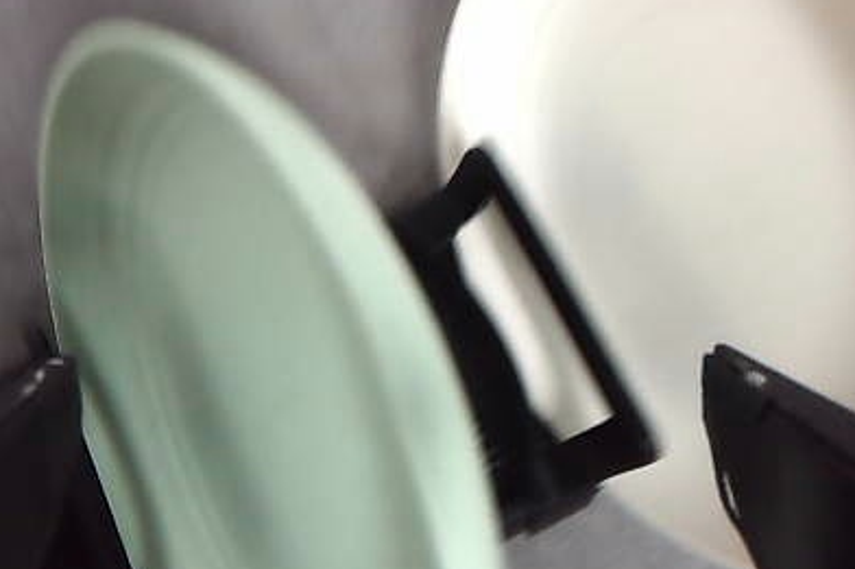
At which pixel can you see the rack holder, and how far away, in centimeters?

[496, 397], 33 centimeters

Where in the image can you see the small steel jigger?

Not in frame

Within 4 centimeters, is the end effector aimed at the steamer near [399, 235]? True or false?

No steamer in this image

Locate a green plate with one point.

[269, 380]

